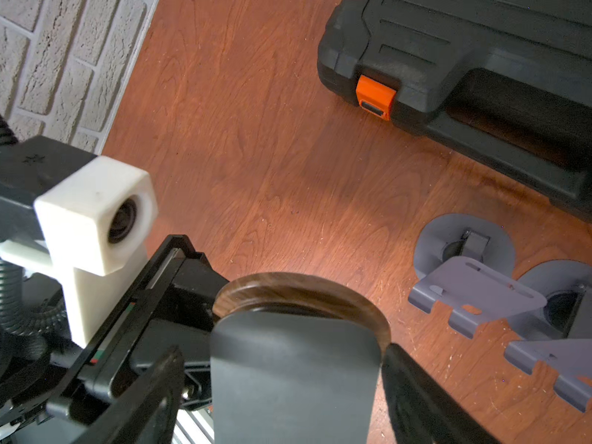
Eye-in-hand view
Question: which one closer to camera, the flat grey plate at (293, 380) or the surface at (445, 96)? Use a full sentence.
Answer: Between the flat grey plate at (293, 380) and the surface at (445, 96), the one more in the foreground is the flat grey plate at (293, 380).

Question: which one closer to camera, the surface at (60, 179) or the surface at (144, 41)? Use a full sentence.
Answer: Between the surface at (60, 179) and the surface at (144, 41), the one more in the foreground is the surface at (60, 179).

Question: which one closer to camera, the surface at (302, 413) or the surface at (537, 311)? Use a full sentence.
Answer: Between the surface at (302, 413) and the surface at (537, 311), the one more in the foreground is the surface at (302, 413).

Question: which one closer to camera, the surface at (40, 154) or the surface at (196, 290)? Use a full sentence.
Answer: Between the surface at (40, 154) and the surface at (196, 290), the one more in the foreground is the surface at (40, 154).

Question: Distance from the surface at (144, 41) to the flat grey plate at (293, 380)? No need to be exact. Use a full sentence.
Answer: From the flat grey plate at (293, 380) to the surface at (144, 41) it is 55 centimeters.

